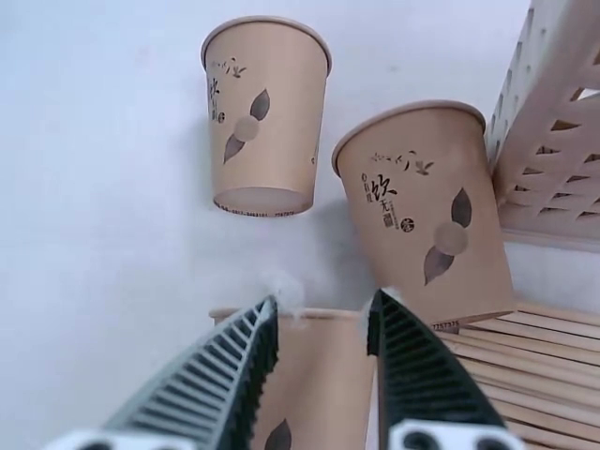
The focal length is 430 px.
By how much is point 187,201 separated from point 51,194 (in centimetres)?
9.4

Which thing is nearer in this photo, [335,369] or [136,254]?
[335,369]

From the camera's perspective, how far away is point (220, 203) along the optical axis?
0.731ft

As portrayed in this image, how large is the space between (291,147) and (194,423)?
137 millimetres

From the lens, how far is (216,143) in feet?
0.679

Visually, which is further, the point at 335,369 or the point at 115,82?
the point at 115,82

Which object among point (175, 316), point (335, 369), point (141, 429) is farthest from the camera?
point (175, 316)

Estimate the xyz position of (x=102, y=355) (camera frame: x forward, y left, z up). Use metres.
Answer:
(0.246, 0.108, -0.077)

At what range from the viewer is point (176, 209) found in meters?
0.263

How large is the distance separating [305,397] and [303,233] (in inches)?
4.27

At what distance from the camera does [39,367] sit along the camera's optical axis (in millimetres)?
250

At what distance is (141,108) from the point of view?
0.936 ft

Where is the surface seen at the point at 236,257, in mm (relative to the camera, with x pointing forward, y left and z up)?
(249, 32, -21)

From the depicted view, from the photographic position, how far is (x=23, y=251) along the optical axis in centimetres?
27.1

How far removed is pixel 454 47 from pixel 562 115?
0.526 ft

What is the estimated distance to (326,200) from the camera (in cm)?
25.0

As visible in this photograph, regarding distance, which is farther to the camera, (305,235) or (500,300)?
(305,235)

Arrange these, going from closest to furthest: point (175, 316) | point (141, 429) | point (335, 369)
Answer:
point (141, 429) → point (335, 369) → point (175, 316)

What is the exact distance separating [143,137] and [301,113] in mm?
128

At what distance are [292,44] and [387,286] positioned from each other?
0.117 meters

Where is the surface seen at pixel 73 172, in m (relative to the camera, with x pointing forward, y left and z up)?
(0.280, 0.142, 0.032)

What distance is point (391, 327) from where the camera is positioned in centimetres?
11.7

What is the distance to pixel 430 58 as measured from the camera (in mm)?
265
